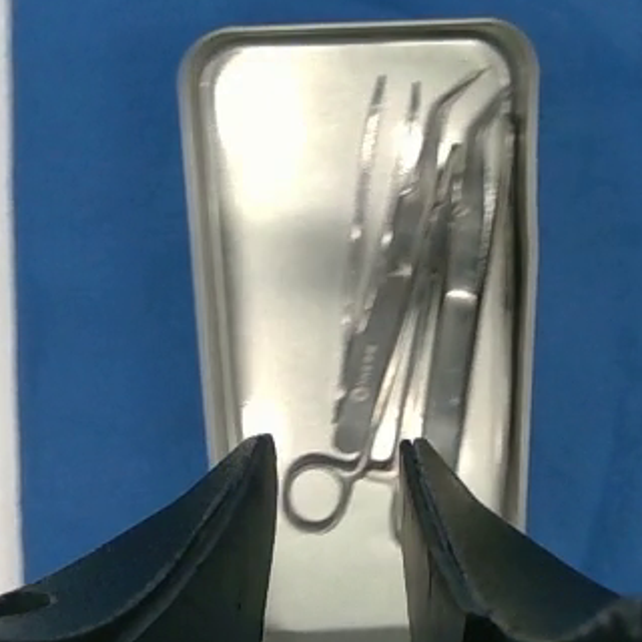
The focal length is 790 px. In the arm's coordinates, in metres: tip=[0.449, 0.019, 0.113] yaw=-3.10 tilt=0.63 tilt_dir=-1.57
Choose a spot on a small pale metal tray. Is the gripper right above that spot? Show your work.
Small pale metal tray: at (297, 115)
Going straight down, the gripper lands at: (347, 339)
Offset right in the image ≈ -0.014 m
Offset up in the image ≈ 0.065 m
Image right, in the arm's axes = (cos(yaw), sin(yaw)) = (cos(-3.10), sin(-3.10)) = (-0.999, -0.042)
Image up, in the arm's axes = (-sin(yaw), cos(yaw)) = (0.042, -0.999)
Move = offset right × image right + offset up × image up = -0.014 × (-0.999, -0.042) + 0.065 × (0.042, -0.999) = (0.017, -0.064) m
Target = tip + move = (0.449, 0.019) + (0.017, -0.064) = (0.466, -0.045) m
Length of the move = √(0.017² + (-0.064)²) = 0.066 m
Lined up (within 0.02 m)? 0.066 ≥ 0.02, so no
